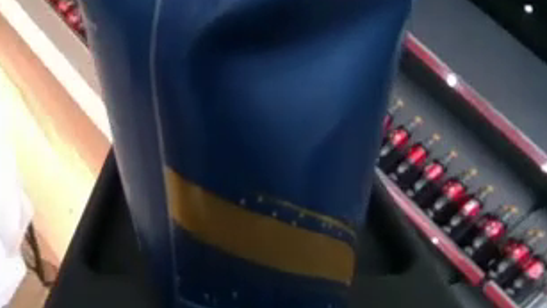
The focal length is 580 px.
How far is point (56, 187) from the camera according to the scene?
0.615m

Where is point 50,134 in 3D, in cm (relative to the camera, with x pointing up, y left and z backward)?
(2.1, 24.7, -62.3)

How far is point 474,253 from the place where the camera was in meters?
1.896

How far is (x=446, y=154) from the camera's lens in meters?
1.948

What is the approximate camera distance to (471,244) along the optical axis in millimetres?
1901

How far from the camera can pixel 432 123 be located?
77.24 inches

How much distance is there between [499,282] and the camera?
1.878 metres

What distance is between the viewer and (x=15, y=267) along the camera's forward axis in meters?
0.345

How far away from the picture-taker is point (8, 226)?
36.4 centimetres

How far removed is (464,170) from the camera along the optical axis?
1.941 m
